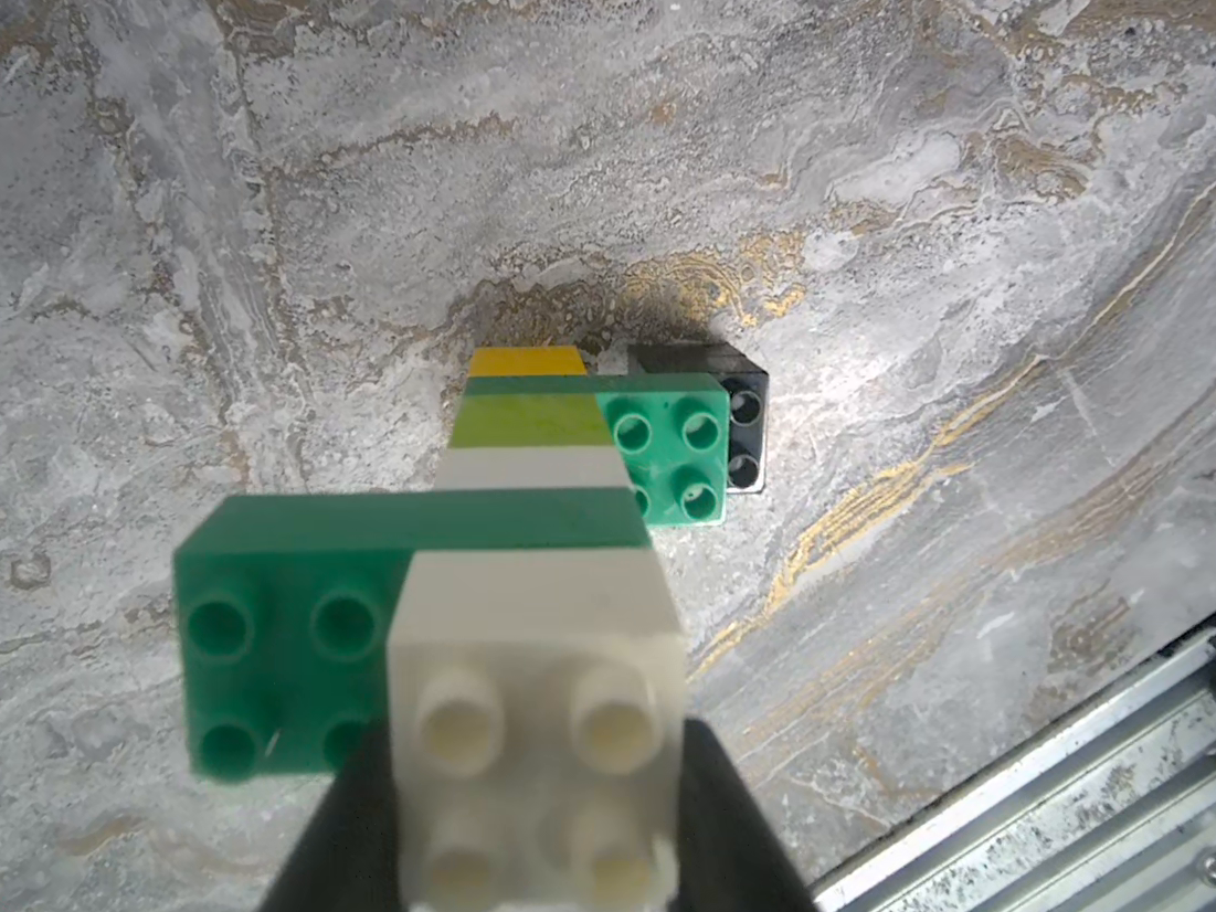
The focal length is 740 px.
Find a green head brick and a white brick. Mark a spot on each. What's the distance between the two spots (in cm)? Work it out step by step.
Green head brick: pixel (289, 568), depth ≈ 9.6 cm
White brick: pixel (532, 642), depth ≈ 7.7 cm
Gap across the image ≈ 3.2 cm
Depth gap = 9.6 - 7.7 = 1.9 cm
Straight-line distance = sqrt(gap across the image^2 + depth gap^2) = sqrt(3.2^2 + 1.9^2) = 3.7 cm
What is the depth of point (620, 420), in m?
0.18
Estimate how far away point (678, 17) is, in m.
0.21
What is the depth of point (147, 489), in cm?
23.0
